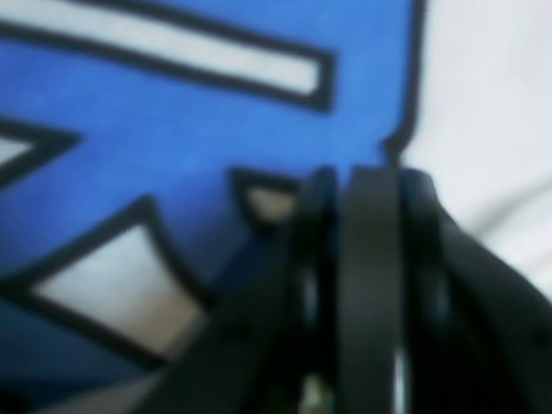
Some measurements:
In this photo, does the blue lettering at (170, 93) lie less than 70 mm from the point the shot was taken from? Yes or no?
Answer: No.
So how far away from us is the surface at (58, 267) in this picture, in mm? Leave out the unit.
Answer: 134
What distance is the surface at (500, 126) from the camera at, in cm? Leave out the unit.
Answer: 14.7
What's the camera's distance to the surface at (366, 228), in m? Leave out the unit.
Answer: 0.097
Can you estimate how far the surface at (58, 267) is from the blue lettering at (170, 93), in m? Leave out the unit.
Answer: 0.037
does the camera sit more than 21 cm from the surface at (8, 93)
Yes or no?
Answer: No.
